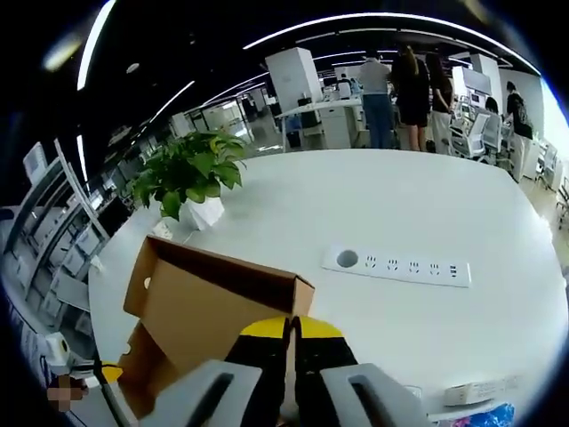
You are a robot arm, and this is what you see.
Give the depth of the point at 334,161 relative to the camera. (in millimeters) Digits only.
688
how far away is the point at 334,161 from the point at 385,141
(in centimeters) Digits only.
201.1
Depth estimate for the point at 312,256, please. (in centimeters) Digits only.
36.8
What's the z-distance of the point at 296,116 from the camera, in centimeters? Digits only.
353.9
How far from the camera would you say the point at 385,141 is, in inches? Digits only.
82.8
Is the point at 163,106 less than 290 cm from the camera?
Nope
